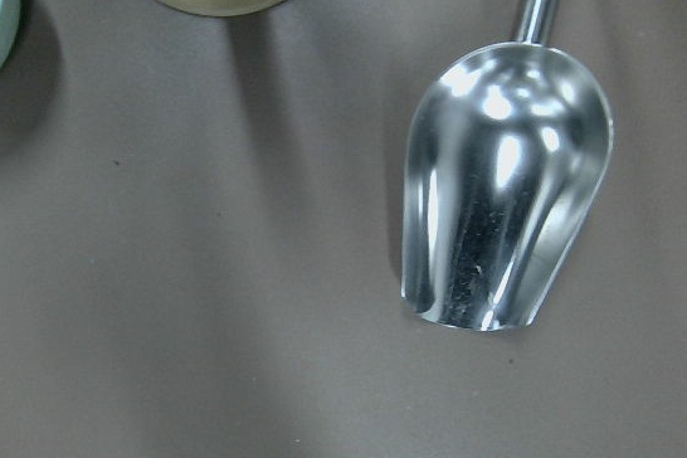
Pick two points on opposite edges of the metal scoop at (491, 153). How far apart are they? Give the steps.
True span ≈ 10.7 cm
Opposite edges: (407, 142), (607, 170)
Span in the image = √((607 − 407)² + (170 − 142)²) = 202 px
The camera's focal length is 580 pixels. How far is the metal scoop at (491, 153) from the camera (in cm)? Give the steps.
Distance = focal length × true span / span in the image = 580 × 10.7 / 202 = 30.7 cm
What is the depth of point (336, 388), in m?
0.341
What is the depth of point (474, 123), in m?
0.301
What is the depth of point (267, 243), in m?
0.336
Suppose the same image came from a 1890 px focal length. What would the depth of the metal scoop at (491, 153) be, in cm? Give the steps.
Distance = focal length × true span / span in the image = 1890 × 10.7 / 202 = 100.1 cm
